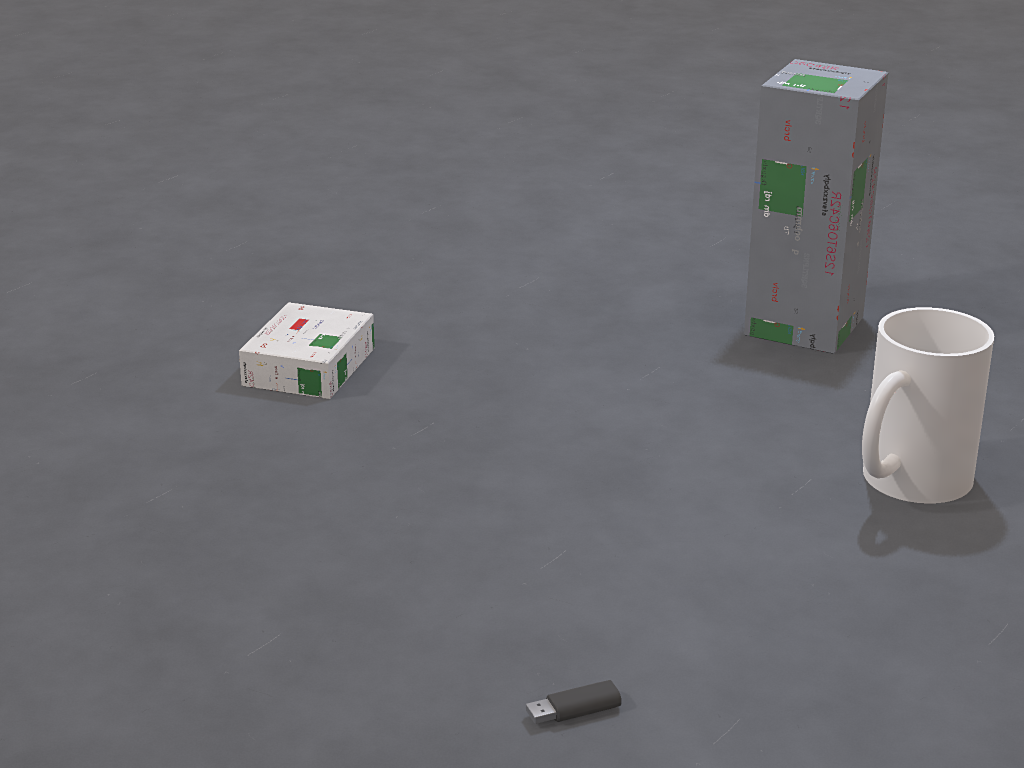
Q1. how much deeper in the frame is the box at x=307, y=350 than the USB stick at x=575, y=702
(A) 0.08 meters
(B) 0.32 meters
(C) 0.16 meters
(D) 0.04 meters
A1. B

Q2. how much deeper in the frame is point x=830, y=178 than the mug at x=926, y=404
(A) 0.08 meters
(B) 0.11 meters
(C) 0.16 meters
A2. C

Q3. how much deeper in the frame is point x=749, y=186 than point x=962, y=439
(A) 0.34 meters
(B) 0.51 meters
(C) 0.75 meters
A3. B

Q4. how much deeper in the frame is point x=251, y=377 than point x=522, y=552
(A) 0.59 meters
(B) 0.40 meters
(C) 0.18 meters
(D) 0.27 meters
A4. C

Q5. How far is point x=251, y=377 from point x=830, y=178?
(A) 0.82 meters
(B) 0.43 meters
(C) 1.56 meters
A5. B

Q6. Judge whether point x=885, y=449 lies more than 0.76 meters away from the camera.
(A) Yes
(B) No
A6. A

